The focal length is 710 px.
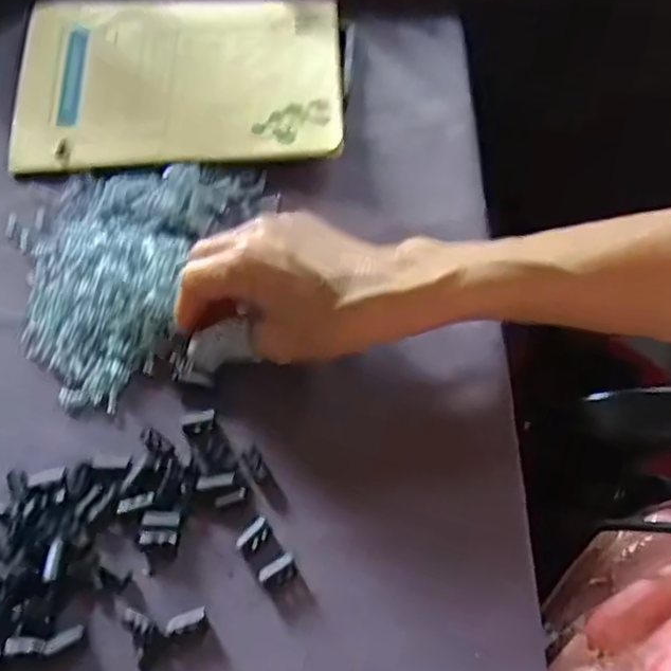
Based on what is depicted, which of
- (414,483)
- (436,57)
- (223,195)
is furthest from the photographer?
(436,57)

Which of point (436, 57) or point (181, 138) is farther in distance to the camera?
point (436, 57)

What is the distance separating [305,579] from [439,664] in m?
0.071

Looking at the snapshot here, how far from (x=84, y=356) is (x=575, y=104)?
0.518 meters

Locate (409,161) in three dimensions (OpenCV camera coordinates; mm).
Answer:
(45, -107, 448)

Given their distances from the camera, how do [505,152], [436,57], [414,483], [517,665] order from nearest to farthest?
[517,665], [414,483], [436,57], [505,152]

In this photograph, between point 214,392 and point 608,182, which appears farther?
point 608,182

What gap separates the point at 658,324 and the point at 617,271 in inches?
1.74

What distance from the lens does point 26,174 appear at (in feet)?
1.451

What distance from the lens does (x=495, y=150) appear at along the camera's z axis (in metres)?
0.753

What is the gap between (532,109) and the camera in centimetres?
69.4

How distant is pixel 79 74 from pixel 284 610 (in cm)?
36.1

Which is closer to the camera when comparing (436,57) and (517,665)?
(517,665)

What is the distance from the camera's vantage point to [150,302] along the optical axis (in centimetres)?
37.9

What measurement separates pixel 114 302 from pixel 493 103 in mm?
458

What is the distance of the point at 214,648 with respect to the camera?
312 millimetres

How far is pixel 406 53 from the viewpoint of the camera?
1.648ft

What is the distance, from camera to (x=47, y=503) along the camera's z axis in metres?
0.337

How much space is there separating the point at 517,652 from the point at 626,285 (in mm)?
176

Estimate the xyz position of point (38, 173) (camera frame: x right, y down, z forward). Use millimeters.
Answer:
(-187, -102, 441)

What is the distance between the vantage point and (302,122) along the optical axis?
0.445m

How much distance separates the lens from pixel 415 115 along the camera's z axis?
0.468m

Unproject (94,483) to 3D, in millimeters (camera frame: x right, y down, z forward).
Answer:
(-119, 73, 342)
